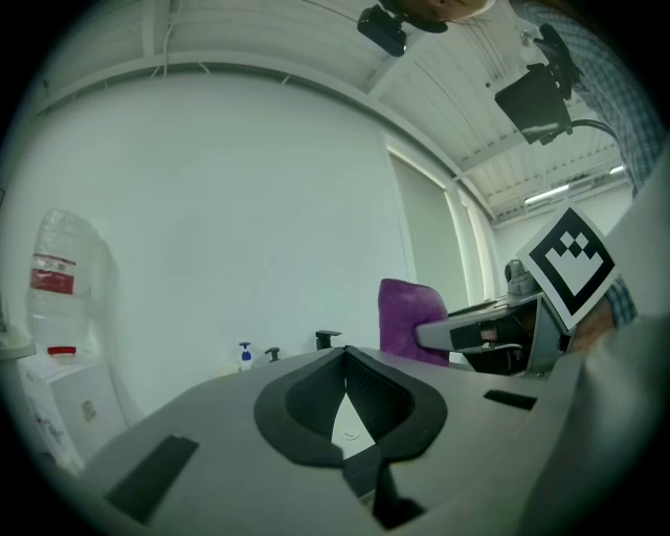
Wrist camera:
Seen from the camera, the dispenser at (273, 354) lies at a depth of 20.4 in.
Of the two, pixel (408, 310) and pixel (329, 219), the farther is pixel (329, 219).
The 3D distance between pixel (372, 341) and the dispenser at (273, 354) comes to 18.8 in.
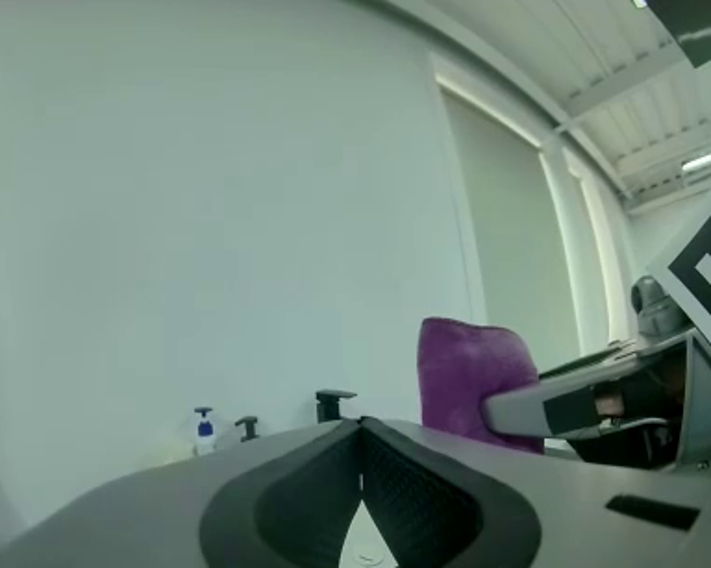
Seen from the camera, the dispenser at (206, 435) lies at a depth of 20.5 in.
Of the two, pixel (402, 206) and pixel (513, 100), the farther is pixel (513, 100).
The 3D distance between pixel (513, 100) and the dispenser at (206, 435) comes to 93.0 in.
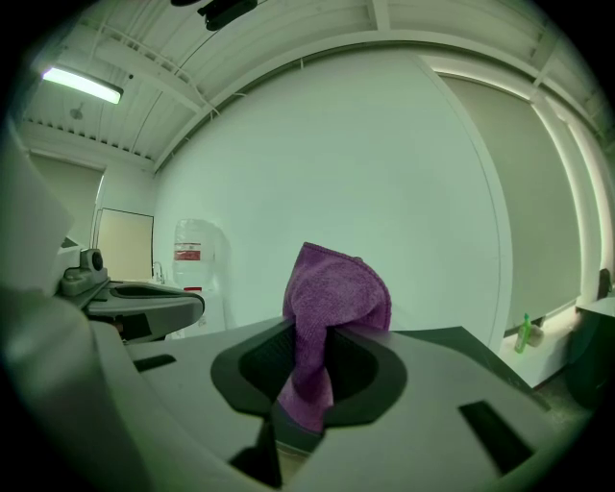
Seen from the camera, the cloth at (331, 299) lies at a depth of 3.6 in.
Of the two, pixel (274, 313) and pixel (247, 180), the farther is pixel (247, 180).
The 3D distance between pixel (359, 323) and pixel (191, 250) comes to 39.1 in.
